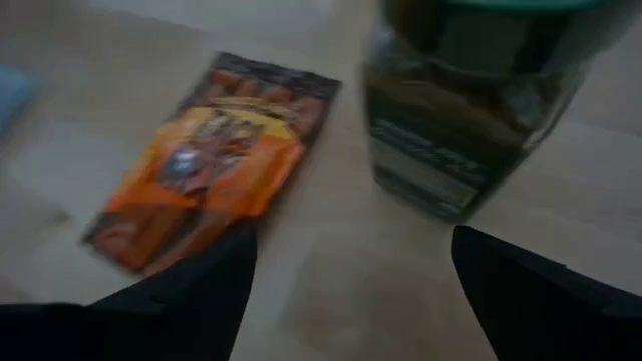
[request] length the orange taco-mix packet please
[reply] 121 millimetres
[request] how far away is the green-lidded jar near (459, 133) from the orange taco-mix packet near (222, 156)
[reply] 110 millimetres
